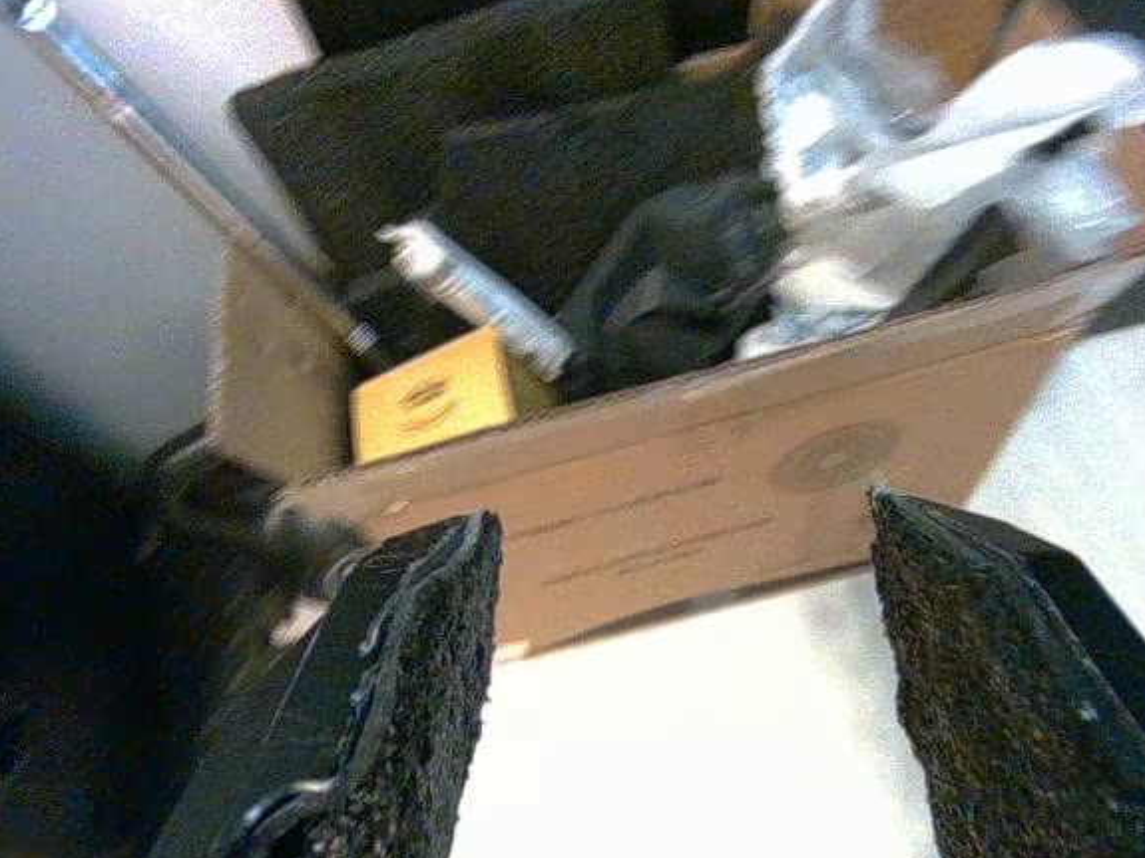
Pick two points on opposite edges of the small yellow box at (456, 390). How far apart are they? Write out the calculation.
Physical size ≈ 10.9 cm
Edge pixels: (352, 432), (522, 364)
Apparent size = √((522 − 352)² + (432 − 364)²) = 183 px
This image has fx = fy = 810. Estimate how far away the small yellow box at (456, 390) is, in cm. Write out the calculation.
Depth = focal length × physical size ÷ apparent size = 810 × 10.9 ÷ 183 = 48.2 cm
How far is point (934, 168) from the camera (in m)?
0.32
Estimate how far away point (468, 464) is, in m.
0.41
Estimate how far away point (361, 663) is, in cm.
6.9
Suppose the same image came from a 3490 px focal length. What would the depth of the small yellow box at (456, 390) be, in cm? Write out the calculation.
Depth = focal length × physical size ÷ apparent size = 3490 × 10.9 ÷ 183 = 207.9 cm
